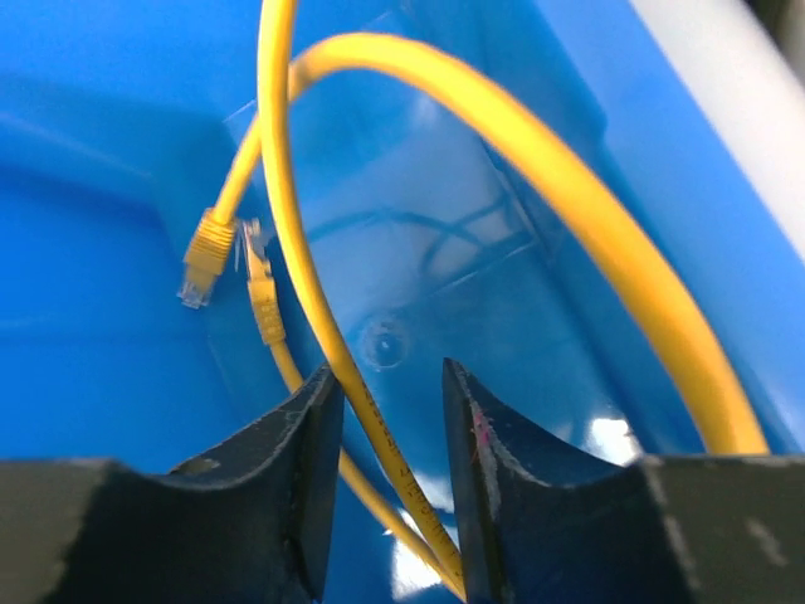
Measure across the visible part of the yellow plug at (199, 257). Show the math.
Real span ≈ 1.3 cm
Opposite edges: (187, 253), (223, 267)
Apparent span = √((223 − 187)² + (267 − 253)²) = 39 px
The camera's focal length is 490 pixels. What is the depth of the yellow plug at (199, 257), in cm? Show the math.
Distance = focal length × real span ÷ apparent span = 490 × 1.3 ÷ 39 = 16.3 cm
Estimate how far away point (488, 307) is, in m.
0.168
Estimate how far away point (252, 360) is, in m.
0.194
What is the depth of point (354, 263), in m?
0.183
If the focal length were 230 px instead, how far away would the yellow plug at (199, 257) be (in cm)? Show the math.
Distance = focal length × real span ÷ apparent span = 230 × 1.3 ÷ 39 = 7.7 cm
